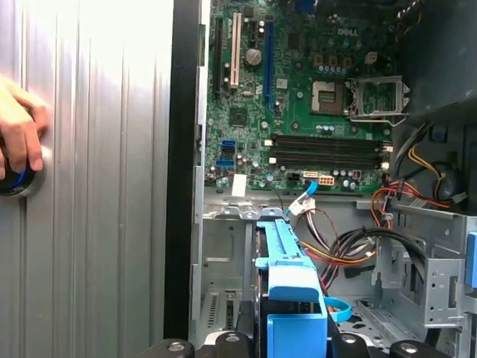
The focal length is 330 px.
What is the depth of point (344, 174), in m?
0.405
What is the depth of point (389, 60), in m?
0.412
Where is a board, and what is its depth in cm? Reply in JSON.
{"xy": [340, 43], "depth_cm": 40.8}
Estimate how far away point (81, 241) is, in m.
0.409
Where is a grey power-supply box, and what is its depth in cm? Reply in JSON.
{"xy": [464, 55], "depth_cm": 30.1}
